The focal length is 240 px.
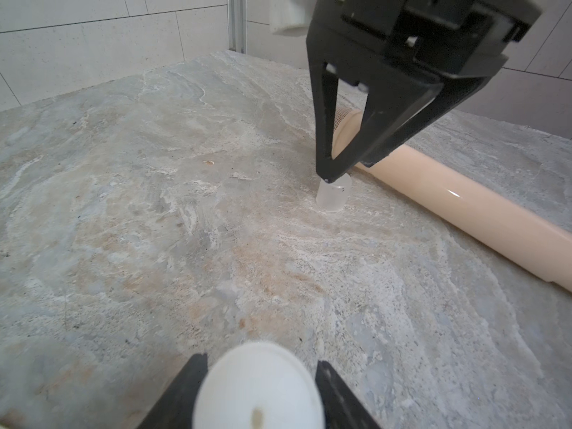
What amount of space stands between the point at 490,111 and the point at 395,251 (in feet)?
1.29

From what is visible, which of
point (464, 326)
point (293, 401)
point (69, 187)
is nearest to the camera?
point (293, 401)

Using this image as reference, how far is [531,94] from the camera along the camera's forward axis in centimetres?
40.9

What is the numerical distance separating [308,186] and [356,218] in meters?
0.06

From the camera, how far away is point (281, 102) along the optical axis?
379 mm

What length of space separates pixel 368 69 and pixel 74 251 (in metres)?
0.22

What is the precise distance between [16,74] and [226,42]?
1.373 feet

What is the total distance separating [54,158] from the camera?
234 mm

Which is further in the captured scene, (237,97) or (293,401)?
(237,97)

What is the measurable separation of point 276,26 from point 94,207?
20.0 cm

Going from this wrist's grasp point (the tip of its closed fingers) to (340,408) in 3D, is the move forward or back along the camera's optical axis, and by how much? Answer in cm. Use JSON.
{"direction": "back", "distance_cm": 2.1}

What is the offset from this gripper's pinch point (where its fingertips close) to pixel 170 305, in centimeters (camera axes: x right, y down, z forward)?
(-6.2, -0.2, 5.1)

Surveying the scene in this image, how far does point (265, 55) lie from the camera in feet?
1.98

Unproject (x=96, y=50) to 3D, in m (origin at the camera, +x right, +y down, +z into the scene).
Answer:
(-0.323, -0.261, 0.391)

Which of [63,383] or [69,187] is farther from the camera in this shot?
[69,187]

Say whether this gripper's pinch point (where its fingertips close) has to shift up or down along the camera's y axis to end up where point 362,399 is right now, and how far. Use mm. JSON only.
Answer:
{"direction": "down", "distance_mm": 32}

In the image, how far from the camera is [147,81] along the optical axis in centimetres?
40.2

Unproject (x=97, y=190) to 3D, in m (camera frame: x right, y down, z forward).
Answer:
(-0.177, -0.021, 0.208)

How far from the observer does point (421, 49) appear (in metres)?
0.11

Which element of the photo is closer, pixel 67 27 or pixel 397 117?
pixel 397 117

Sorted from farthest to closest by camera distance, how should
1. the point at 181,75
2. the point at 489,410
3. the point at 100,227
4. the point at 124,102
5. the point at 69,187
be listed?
1. the point at 181,75
2. the point at 124,102
3. the point at 69,187
4. the point at 100,227
5. the point at 489,410

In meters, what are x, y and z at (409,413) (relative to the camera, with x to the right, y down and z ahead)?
(0.061, 0.092, 0.120)

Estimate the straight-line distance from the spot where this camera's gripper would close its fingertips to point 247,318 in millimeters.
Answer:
54

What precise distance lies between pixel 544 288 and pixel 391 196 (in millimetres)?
117

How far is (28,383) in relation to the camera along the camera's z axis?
0.10 meters

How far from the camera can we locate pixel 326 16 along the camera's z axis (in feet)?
0.40

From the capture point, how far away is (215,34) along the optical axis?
56.7cm
